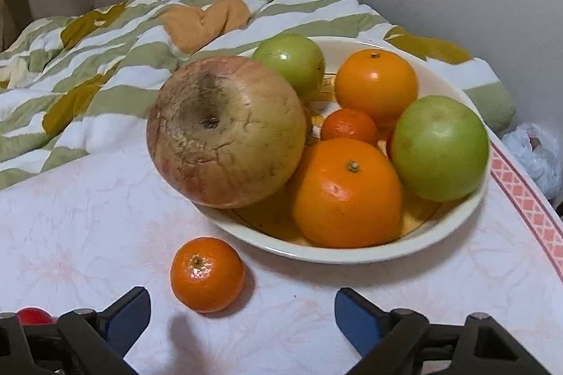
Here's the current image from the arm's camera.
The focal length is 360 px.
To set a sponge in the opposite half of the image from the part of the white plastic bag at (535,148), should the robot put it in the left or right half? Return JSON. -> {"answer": "left"}
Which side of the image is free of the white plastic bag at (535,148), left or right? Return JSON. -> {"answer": "left"}
